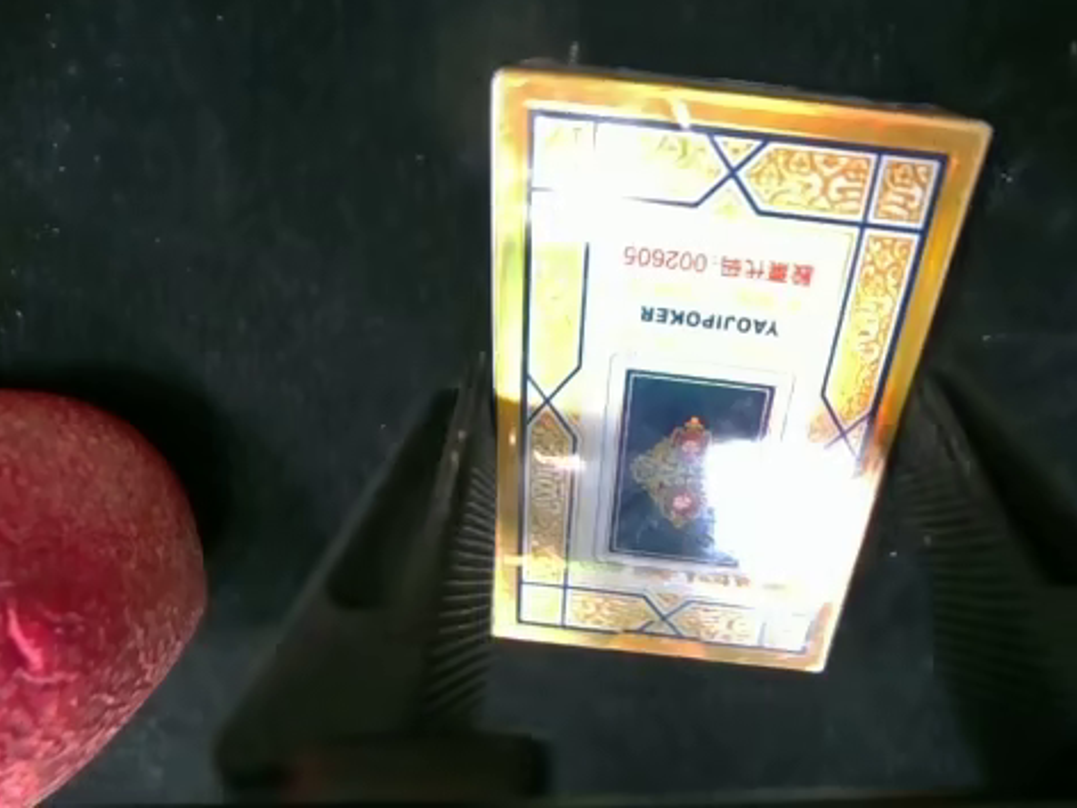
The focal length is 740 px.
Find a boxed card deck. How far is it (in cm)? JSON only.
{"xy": [699, 364], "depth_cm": 10.7}
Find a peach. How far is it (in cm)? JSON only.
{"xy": [37, 592], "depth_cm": 10.1}
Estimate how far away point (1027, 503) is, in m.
0.091
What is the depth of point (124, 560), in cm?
11.3
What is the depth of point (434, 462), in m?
0.102
